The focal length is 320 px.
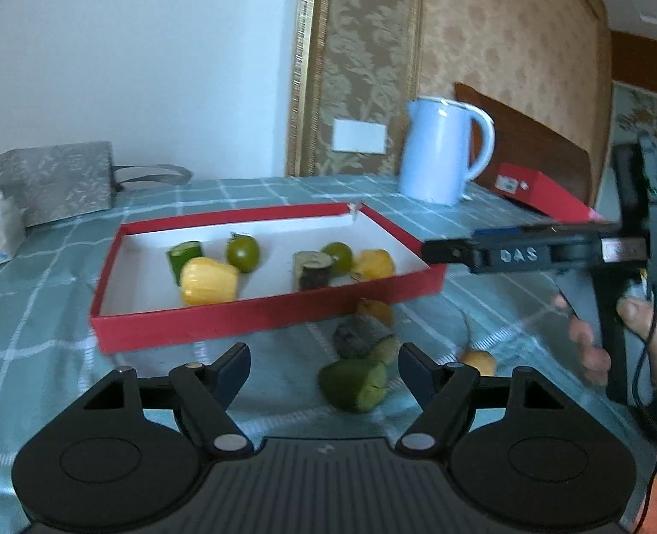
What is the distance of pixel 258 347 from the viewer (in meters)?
0.222

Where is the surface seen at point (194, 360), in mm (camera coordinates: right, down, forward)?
(-93, 64, 202)

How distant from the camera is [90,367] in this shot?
0.567 feet

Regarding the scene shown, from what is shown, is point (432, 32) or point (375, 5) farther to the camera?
point (432, 32)

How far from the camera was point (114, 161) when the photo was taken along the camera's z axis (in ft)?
2.101

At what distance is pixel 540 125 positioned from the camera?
4.148ft

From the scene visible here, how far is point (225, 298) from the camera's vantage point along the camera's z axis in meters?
0.253

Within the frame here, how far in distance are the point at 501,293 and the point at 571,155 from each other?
1.938 m

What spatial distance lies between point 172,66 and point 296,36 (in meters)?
0.316

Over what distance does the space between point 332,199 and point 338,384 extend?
45.3cm

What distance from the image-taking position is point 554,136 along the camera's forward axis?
135.4 cm

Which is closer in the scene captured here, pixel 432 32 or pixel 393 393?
pixel 393 393

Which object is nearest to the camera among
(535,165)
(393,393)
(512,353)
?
(393,393)

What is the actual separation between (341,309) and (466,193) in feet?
2.307

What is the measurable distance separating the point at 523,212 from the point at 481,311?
1.975 ft

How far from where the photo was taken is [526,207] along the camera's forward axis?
768 millimetres

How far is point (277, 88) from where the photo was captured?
0.756m

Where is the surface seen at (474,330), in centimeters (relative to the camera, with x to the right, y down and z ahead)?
(13.1, 5.7, 26.2)

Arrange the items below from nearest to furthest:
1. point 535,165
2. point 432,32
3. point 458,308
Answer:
point 458,308 → point 432,32 → point 535,165

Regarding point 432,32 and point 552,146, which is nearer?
point 432,32

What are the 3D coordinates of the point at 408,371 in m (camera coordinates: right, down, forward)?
(0.032, 0.042, 0.122)

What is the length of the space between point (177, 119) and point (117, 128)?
16.0 cm

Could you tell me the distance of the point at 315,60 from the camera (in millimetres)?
685
